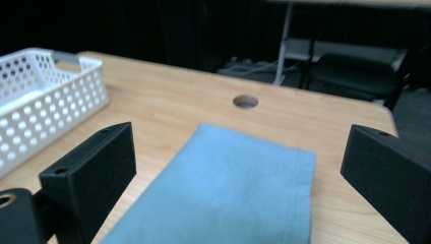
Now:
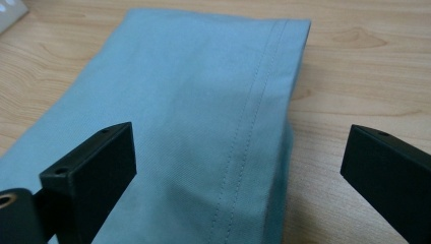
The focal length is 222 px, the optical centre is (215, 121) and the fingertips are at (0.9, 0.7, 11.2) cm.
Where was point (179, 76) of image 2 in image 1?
[247, 177]
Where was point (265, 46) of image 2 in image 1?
[295, 166]
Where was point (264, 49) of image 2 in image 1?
[294, 168]
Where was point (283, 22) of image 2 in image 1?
[302, 152]
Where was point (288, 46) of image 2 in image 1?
[306, 168]
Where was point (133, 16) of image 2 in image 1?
[205, 129]
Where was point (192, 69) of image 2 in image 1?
[255, 174]
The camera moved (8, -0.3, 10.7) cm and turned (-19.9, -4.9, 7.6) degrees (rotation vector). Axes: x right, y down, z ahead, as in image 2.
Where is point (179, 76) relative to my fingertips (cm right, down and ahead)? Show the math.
Match in image 1: (247, 177)
Lens distortion: small
With the camera's turn undone = (247, 177) rotated by (19.9, 4.9, -7.6) degrees = (268, 93)
Shift in x = 268 - 179 = 89 px
Pixels from centre = 268 - 215 = 53 px
Depth = (focal length * move right - pixels from centre * move ahead) / shift = (222 * 8 - 53 * 10.7) / 89 = (1776 - 567.1) / 89 = 1208.9 / 89 = 13.6 cm
Right of the camera = (x - centre x) * depth / focal length = (179 - 215) * 13.6 / 222 = -2.2 cm
Down from the camera = (y - centre y) * depth / focal length = (76 - 121) * 13.6 / 222 = -2.8 cm
Offset = (right, down, depth) - fingertips = (-2.2, -2.8, 13.6) - (0.9, 0.7, 11.2) = (-3.1, -3.5, 2.4) cm
Between the fingers? no
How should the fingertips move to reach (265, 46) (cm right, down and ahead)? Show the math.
Match in image 1: (295, 166)
Lens distortion: small
With the camera's turn undone = (295, 166) rotated by (19.9, 4.9, -7.6) degrees = (317, 76)
Shift in x = 317 - 265 = 52 px
Pixels from centre = 317 - 215 = 102 px
Depth = (focal length * move right - pixels from centre * move ahead) / shift = (222 * 8 - 102 * 10.7) / 52 = (1776 - 1091.4) / 52 = 684.6 / 52 = 13.2 cm
Right of the camera = (x - centre x) * depth / focal length = (265 - 215) * 13.2 / 222 = 3.0 cm
Down from the camera = (y - centre y) * depth / focal length = (46 - 121) * 13.2 / 222 = -4.5 cm
Offset = (right, down, depth) - fingertips = (3.0, -4.5, 13.2) - (0.9, 0.7, 11.2) = (2.1, -5.2, 2.0) cm
Between the fingers? no
